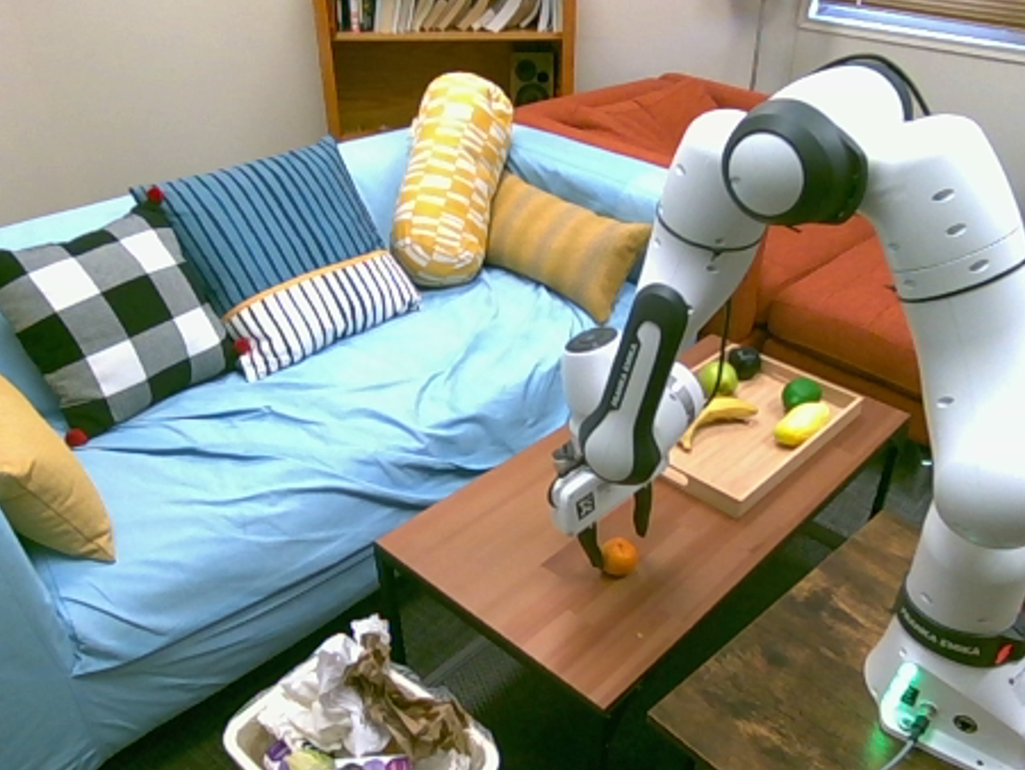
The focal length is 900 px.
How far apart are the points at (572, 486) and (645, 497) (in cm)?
16.0
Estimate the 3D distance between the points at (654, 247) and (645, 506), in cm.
45.7
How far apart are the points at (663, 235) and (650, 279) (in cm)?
4.5
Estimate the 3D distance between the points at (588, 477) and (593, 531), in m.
0.093
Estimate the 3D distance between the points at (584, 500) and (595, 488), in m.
0.022
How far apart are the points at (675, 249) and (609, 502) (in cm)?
41.3
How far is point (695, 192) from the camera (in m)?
0.870
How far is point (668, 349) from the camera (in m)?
0.936
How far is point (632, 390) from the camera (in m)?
0.975
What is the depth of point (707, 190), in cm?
86.2
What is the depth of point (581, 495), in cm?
117.6
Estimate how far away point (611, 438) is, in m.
1.009
